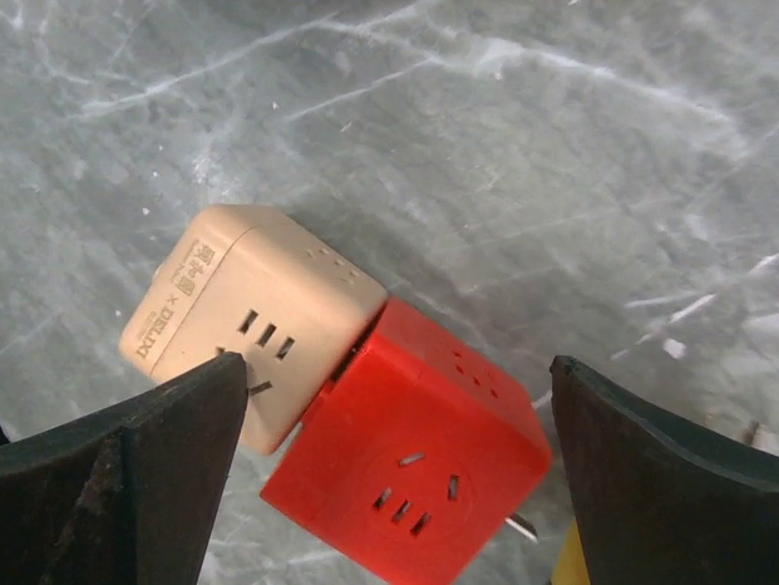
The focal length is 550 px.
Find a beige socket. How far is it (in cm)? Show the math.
Position in the image: (257, 295)
Edges: (167, 259), (328, 376)
Apparent span = sqrt((328 - 167)^2 + (376 - 259)^2) = 199 px
True span: about 5.6 cm
Distance from the camera = focal length * true span / apparent span = 550 * 5.6 / 199 = 15.5 cm
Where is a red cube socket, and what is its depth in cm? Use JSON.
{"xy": [417, 458], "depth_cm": 14.4}
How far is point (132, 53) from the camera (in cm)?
21.4
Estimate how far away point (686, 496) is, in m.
0.074
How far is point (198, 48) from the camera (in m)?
0.209
